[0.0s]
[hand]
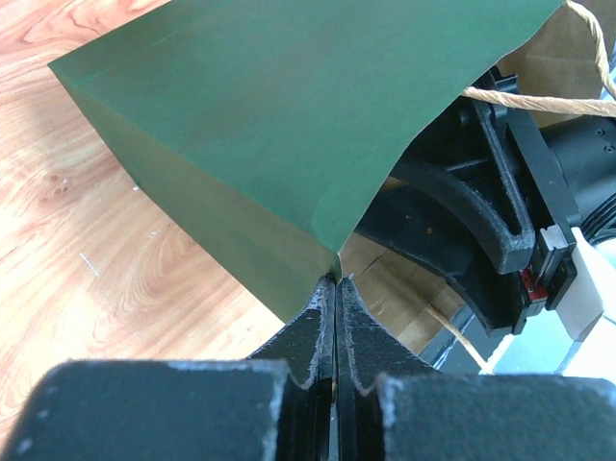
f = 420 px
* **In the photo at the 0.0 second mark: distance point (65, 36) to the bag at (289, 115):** 29 centimetres
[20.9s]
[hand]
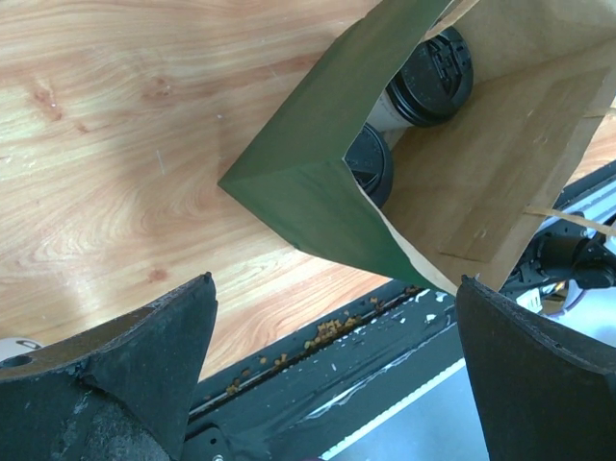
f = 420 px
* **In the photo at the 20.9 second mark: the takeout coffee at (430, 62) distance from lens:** 33 centimetres
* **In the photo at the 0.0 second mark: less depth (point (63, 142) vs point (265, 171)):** point (265, 171)
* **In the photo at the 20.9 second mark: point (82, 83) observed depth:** 36 centimetres
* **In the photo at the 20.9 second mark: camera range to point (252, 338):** 44 centimetres
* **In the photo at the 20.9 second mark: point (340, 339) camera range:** 48 centimetres
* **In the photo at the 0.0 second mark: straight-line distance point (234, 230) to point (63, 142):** 24 centimetres
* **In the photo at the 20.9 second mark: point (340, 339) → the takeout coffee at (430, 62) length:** 31 centimetres
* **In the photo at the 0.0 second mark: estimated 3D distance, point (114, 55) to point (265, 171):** 16 centimetres
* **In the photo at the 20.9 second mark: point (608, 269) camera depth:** 48 centimetres
